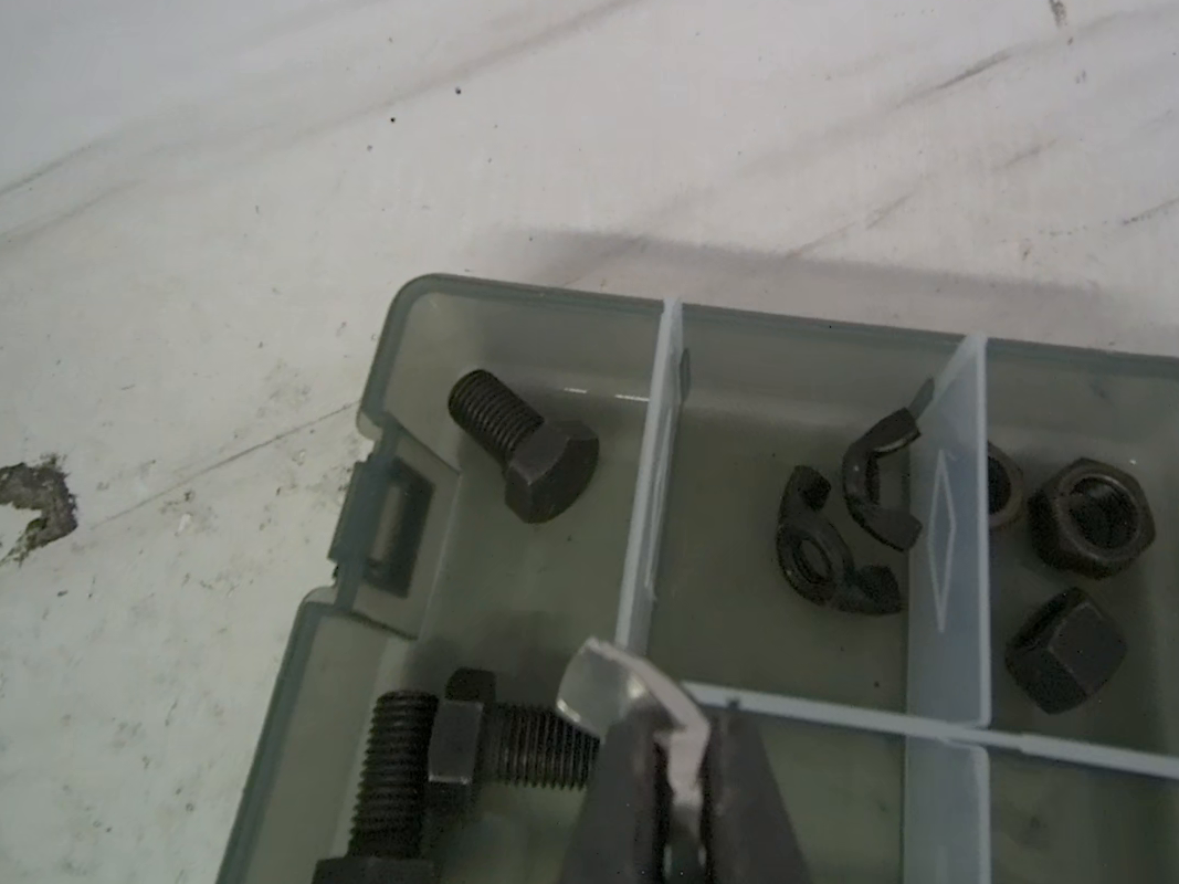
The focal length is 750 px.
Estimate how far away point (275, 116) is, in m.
0.261
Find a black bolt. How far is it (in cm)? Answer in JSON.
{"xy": [544, 449], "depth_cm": 18.0}
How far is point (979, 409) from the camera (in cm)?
14.7
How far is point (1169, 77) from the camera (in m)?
0.252
